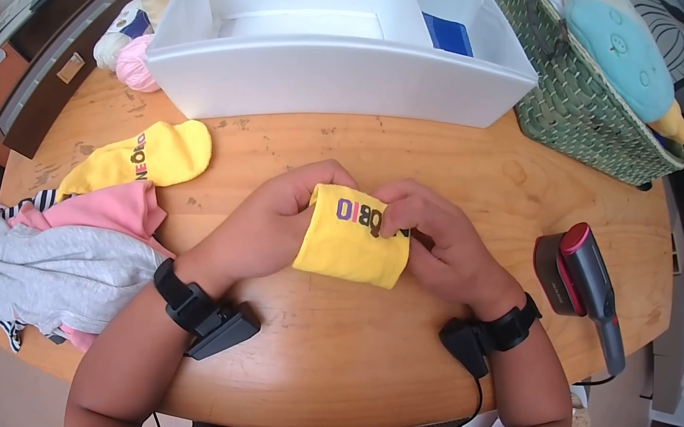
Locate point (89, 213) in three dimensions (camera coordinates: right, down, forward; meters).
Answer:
(-0.241, -0.007, 0.205)

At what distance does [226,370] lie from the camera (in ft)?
0.812

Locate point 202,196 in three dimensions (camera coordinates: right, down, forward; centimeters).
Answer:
(-14.4, -2.0, 28.1)

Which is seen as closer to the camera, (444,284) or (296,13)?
(444,284)

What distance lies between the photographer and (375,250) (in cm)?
22.6

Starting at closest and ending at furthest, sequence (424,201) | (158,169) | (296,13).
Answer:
(424,201) → (158,169) → (296,13)

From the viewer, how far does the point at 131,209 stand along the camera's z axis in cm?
22.6

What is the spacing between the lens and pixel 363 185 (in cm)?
30.9

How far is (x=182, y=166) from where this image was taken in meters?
0.274

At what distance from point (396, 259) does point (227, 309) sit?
0.153 m

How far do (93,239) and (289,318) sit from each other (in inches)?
8.01

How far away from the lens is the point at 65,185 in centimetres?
21.7

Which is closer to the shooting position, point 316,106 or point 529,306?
point 529,306

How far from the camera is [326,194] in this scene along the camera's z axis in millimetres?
216

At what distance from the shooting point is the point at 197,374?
24.2 cm

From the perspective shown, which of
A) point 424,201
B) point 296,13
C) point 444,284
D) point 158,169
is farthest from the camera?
point 296,13

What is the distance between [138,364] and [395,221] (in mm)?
235

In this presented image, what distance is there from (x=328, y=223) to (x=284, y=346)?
0.138 metres

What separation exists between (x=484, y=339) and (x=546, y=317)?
5.70 inches

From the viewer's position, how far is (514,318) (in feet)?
0.750

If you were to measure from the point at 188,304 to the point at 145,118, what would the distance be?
0.251m

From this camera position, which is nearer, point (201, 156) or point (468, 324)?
point (468, 324)

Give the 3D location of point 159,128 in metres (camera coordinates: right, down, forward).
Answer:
(-0.201, -0.102, 0.275)
